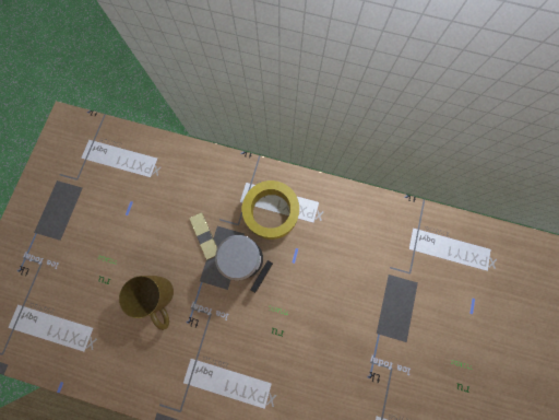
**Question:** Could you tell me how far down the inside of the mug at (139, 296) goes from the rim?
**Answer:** 6.9 cm

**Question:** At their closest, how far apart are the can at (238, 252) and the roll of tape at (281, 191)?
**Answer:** 1.6 cm

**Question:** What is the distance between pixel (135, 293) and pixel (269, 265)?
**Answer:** 25.8 cm

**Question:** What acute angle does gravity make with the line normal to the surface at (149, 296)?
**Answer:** 0°

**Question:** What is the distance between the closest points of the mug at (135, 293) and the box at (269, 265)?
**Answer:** 15.0 cm

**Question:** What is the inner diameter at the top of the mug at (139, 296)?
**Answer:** 6.8 cm

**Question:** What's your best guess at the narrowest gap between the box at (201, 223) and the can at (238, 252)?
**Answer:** 1.4 cm

